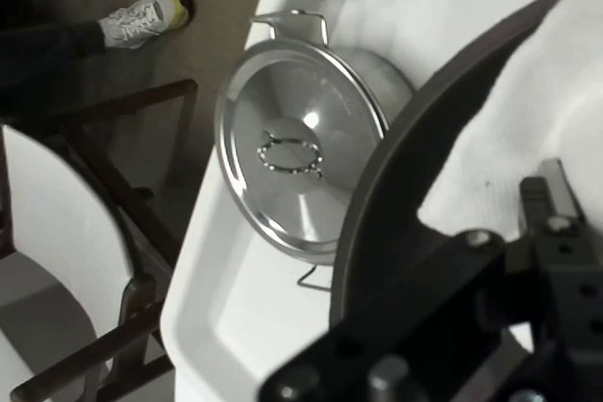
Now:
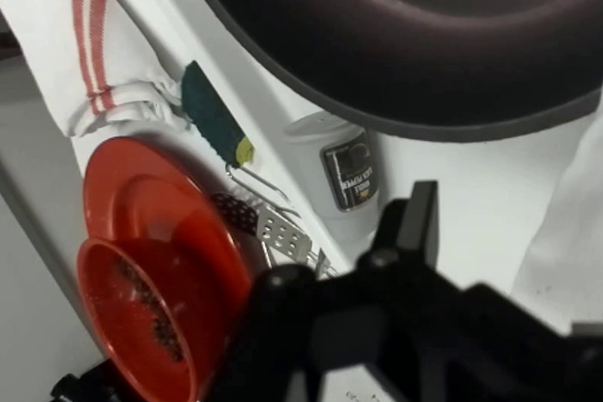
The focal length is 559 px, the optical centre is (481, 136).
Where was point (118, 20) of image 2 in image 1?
out of view
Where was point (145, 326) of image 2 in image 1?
out of view
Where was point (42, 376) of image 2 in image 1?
out of view
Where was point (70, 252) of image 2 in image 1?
out of view
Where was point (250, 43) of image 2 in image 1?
out of view
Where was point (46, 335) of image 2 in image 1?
out of view
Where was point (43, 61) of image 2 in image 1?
out of view
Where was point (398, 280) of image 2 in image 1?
on the gripper
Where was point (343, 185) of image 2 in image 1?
out of view
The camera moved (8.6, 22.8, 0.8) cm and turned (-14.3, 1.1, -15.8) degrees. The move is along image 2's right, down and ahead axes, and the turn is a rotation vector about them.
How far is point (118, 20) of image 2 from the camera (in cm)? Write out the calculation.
Match in image 1: out of view, so can't triangulate
Depth by eye ≈ 41.0 cm
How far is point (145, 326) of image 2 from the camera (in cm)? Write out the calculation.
Match in image 1: out of view, so can't triangulate
Depth by eye ≈ 53.0 cm
